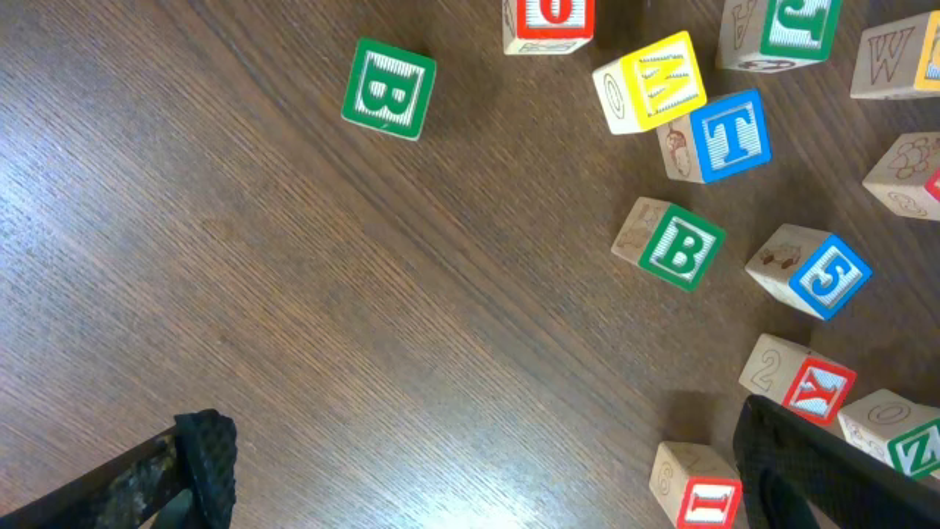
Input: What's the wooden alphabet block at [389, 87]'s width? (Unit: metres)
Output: About 0.030 m
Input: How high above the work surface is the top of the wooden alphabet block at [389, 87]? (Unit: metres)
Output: About 0.031 m
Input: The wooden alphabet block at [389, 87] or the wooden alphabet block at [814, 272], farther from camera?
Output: The wooden alphabet block at [814, 272]
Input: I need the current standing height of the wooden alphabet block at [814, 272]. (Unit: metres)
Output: About 0.031 m
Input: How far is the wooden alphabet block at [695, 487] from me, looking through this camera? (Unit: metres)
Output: About 0.233 m
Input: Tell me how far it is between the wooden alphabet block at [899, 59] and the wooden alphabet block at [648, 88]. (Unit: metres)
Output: About 0.115 m
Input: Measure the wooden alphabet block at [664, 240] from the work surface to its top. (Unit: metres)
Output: About 0.030 m
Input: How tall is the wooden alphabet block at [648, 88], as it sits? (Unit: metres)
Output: About 0.031 m
